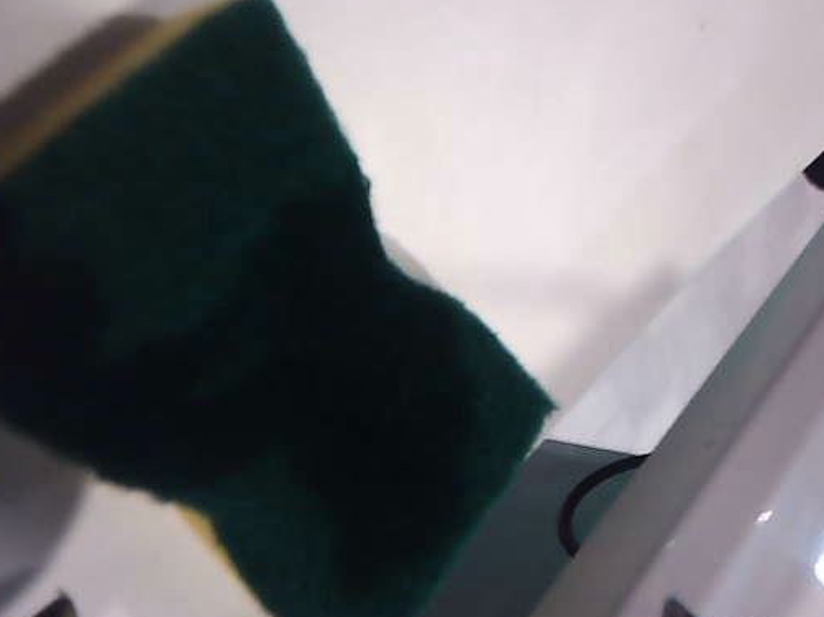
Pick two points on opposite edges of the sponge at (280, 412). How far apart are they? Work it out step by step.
Real span ≈ 10.2 cm
Edges: (55, 134), (427, 594)
Span in pixels = sqrt((427 - 55)^2 + (594 - 134)^2) = 592 px
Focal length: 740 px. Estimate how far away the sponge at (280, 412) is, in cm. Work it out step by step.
Depth = focal length * real span / span in pixels = 740 * 10.2 / 592 = 12.7 cm
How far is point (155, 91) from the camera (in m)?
0.11
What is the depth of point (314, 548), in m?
0.13
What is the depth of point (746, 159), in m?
0.26
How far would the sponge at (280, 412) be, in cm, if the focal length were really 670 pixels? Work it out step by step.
Depth = focal length * real span / span in pixels = 670 * 10.2 / 592 = 11.5 cm
